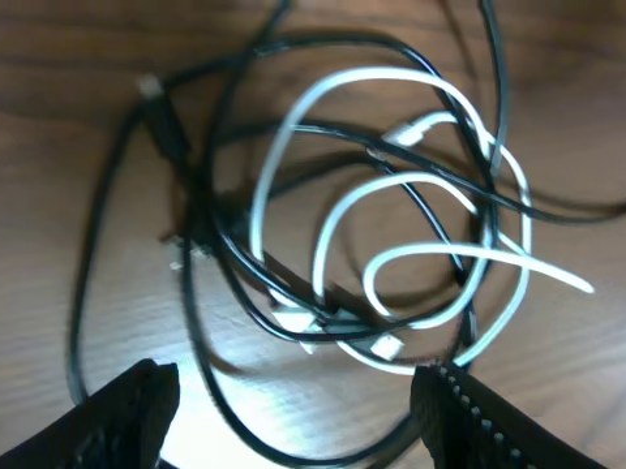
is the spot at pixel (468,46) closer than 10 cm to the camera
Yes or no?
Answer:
no
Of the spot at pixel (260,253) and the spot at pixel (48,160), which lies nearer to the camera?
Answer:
the spot at pixel (48,160)
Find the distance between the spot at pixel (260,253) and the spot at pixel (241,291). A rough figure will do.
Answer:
2 cm
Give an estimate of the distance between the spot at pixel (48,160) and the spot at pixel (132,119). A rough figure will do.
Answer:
3 cm
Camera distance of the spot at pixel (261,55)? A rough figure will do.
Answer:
17 cm
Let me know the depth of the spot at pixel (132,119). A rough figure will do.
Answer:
16 cm
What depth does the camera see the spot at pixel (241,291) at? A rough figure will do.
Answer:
18 cm
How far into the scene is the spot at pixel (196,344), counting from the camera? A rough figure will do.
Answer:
17 cm
